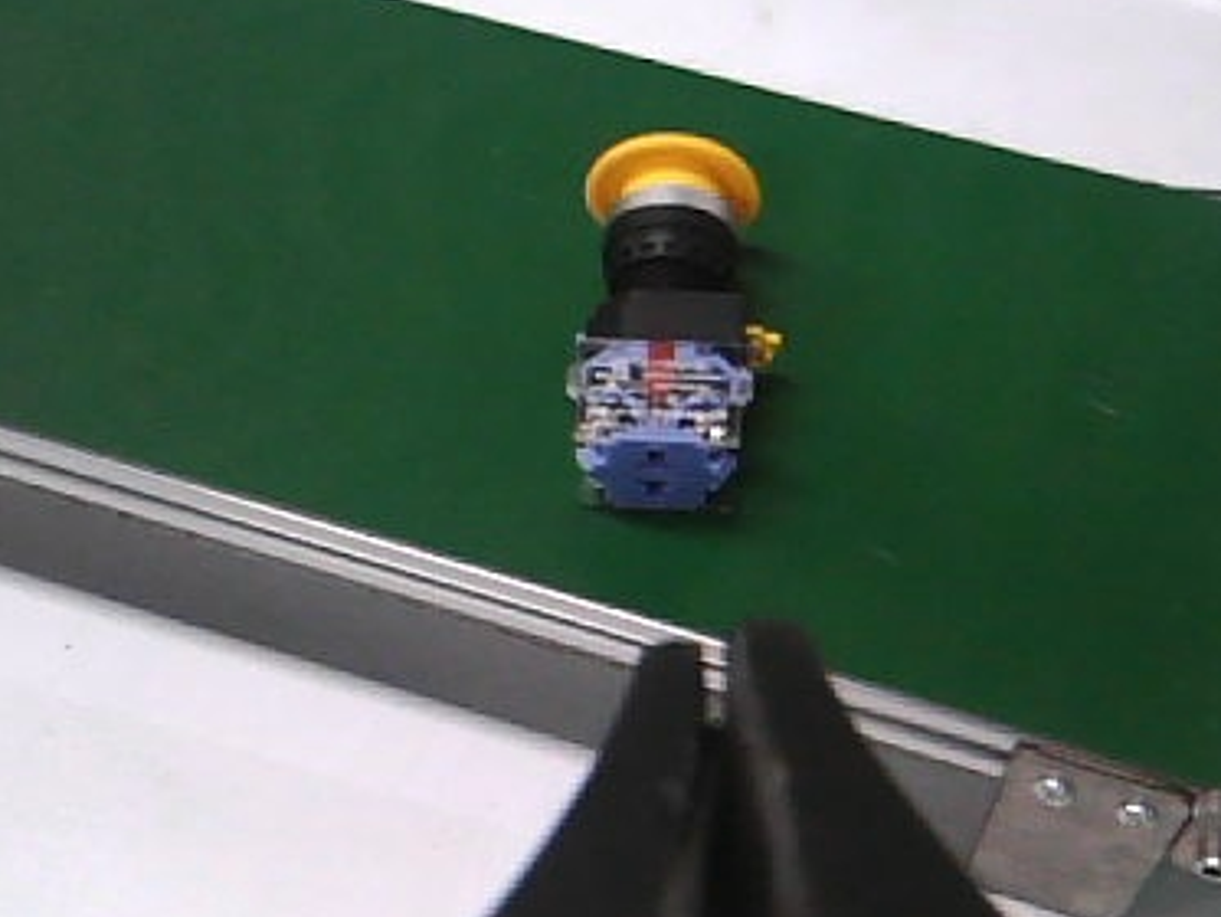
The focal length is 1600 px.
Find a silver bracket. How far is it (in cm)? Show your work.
Position in the image: (1081, 830)
Edges: (994, 805), (1164, 862)
Apparent span = sqrt((1164 - 994)^2 + (862 - 805)^2) = 179 px
True span: about 3.3 cm
Distance from the camera = focal length * true span / apparent span = 1600 * 3.3 / 179 = 29.5 cm
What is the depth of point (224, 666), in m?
0.378
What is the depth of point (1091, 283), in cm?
34.9
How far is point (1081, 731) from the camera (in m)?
0.292
